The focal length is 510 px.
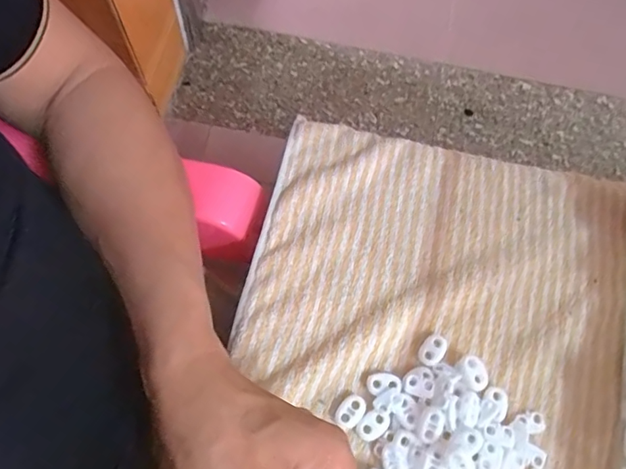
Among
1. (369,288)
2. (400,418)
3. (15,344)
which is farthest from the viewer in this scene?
(369,288)

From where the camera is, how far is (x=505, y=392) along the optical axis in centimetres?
33.2

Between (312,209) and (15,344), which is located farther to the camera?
(312,209)

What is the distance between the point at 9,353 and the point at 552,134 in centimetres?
102.9

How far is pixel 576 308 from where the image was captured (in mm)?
352

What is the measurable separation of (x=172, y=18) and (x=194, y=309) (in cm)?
77.5

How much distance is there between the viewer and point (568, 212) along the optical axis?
15.00 inches

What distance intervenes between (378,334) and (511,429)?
0.327 ft

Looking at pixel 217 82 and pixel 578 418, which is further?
pixel 217 82

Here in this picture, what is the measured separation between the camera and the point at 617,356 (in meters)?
0.339

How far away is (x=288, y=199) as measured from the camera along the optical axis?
1.222ft

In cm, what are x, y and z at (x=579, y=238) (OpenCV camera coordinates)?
(19.7, 0.3, 37.5)

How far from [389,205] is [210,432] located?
214mm

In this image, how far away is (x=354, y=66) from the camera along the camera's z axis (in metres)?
1.033

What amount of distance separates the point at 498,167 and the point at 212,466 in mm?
296

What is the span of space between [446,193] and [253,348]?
0.596 ft

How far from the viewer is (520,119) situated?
101.2 centimetres

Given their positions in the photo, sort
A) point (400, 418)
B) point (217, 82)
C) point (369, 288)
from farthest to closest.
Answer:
point (217, 82) → point (369, 288) → point (400, 418)

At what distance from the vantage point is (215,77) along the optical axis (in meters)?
1.002

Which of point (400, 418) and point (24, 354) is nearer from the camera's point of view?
point (24, 354)

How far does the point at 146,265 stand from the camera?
0.279m

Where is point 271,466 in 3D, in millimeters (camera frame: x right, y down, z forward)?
(-19, 107, 234)

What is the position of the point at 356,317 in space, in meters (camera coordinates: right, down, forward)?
(0.029, 0.057, 0.345)
